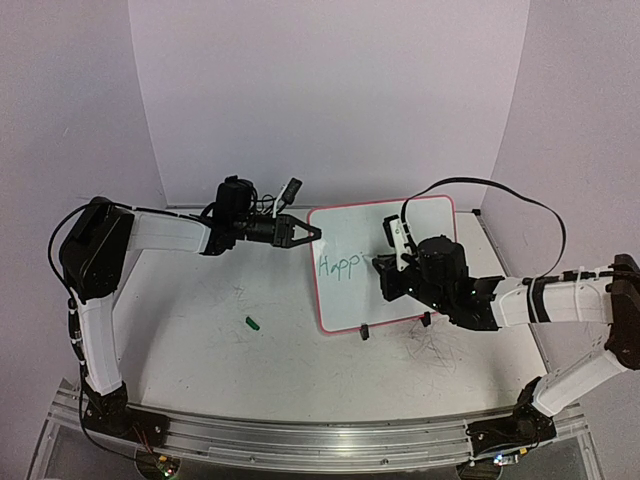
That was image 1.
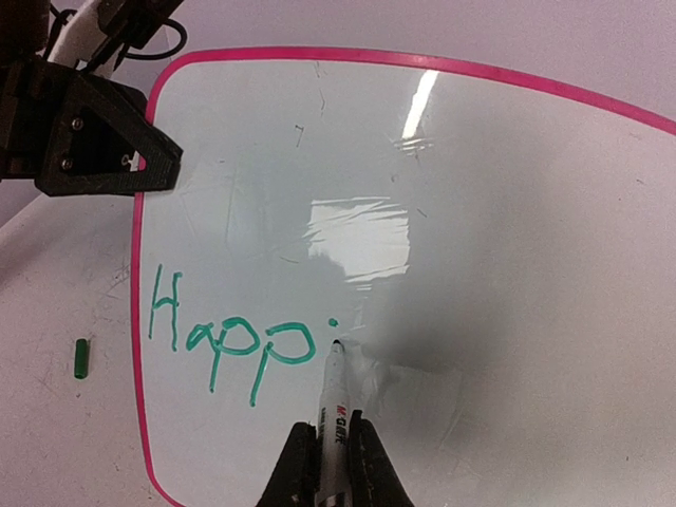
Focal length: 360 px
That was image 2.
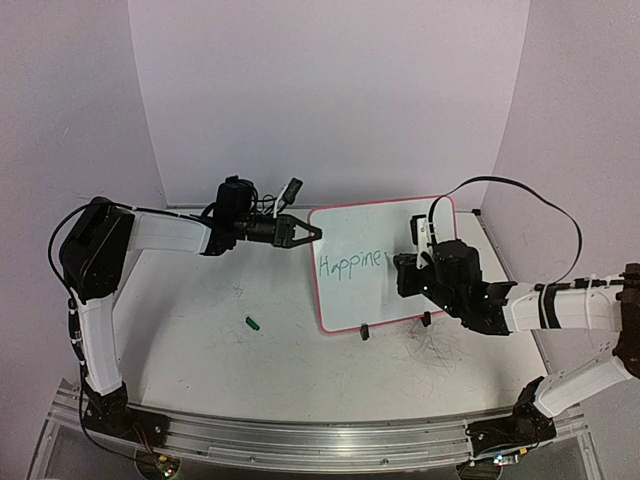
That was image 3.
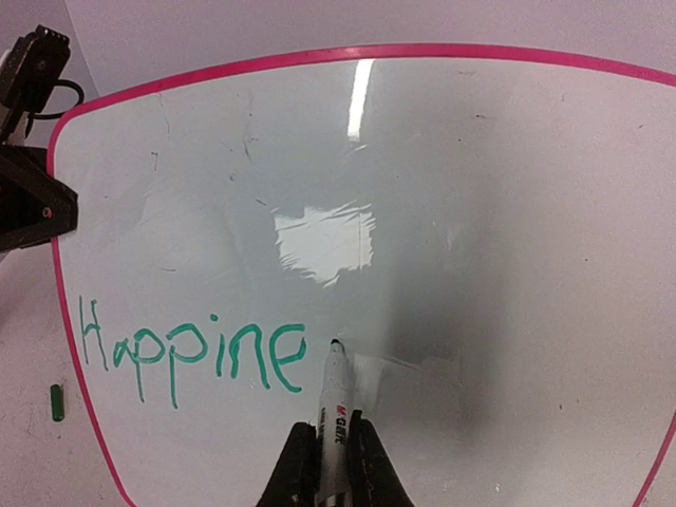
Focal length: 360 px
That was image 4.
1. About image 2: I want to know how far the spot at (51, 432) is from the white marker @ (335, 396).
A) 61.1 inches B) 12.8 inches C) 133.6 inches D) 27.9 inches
B
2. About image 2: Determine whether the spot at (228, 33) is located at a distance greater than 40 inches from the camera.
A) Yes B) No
B
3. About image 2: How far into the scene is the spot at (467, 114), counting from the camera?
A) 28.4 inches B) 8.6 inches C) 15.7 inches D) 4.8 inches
D
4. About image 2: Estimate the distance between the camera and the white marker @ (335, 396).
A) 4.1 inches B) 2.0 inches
A
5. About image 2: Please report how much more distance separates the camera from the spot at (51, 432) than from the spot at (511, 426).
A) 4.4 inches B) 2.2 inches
A
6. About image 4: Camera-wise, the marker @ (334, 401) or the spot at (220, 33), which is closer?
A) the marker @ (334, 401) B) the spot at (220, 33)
A
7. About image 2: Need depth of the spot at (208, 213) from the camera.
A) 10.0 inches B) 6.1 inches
B
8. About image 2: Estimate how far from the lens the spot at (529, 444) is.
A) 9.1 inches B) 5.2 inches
B
